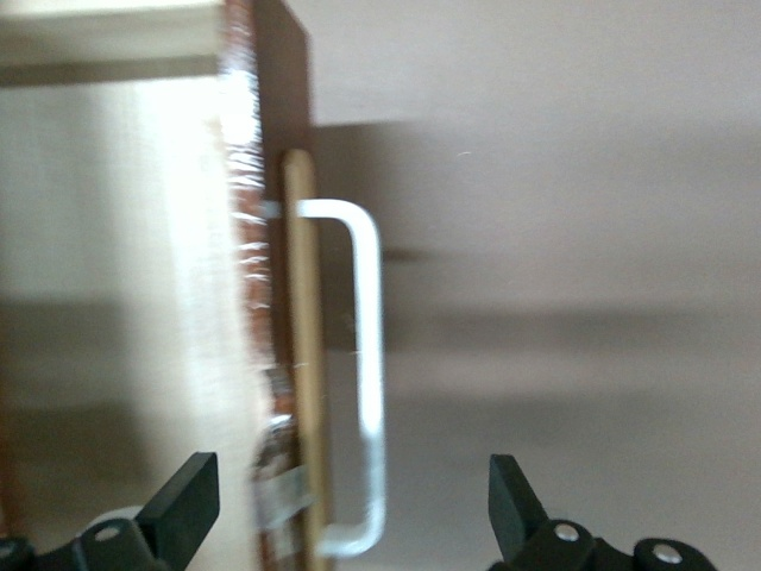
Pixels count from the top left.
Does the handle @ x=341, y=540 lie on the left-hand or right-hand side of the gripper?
left
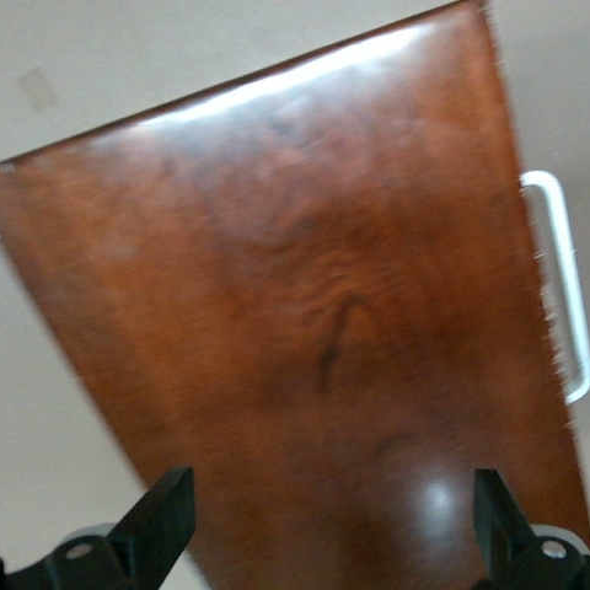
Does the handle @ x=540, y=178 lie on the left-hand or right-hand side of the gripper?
right
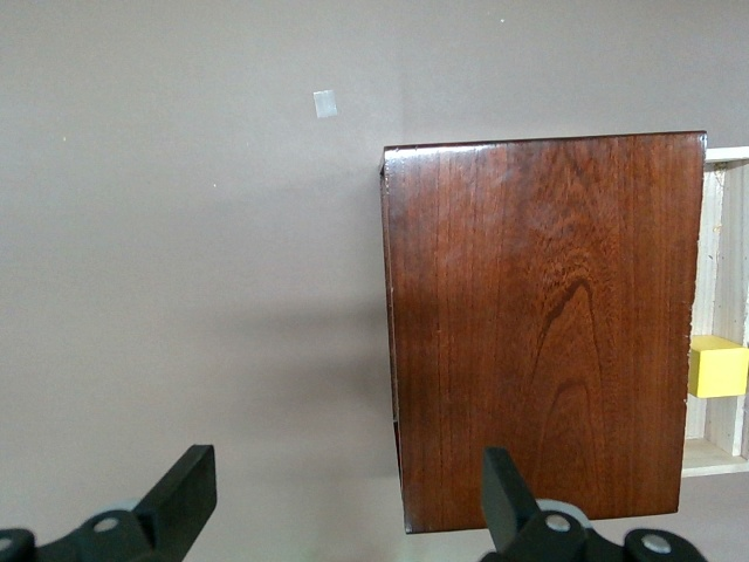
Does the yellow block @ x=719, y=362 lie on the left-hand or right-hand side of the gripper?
right
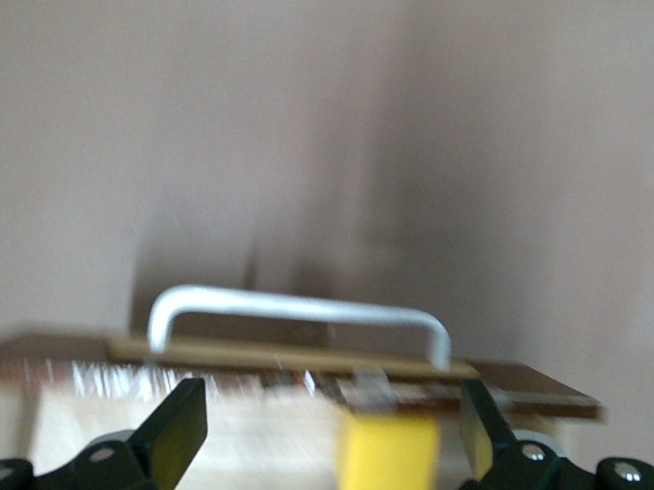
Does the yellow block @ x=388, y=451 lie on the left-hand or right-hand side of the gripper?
right
